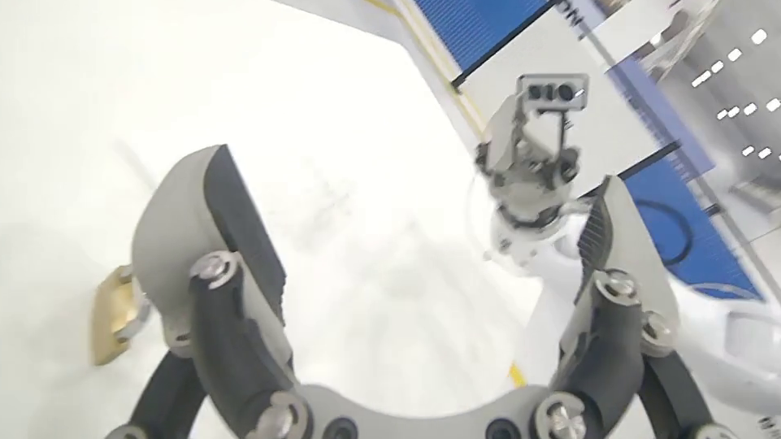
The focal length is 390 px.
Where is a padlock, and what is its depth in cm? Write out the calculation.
Location: (115, 313)
Opposite edges: (120, 266), (120, 354)
Apparent size = 354 - 266 = 88 px
True size ~ 4.6 cm
Depth = focal length * true size / apparent size = 390 * 4.6 / 88 = 20.4 cm
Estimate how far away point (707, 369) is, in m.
0.41
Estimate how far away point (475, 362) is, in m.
0.48
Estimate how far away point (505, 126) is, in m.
0.29
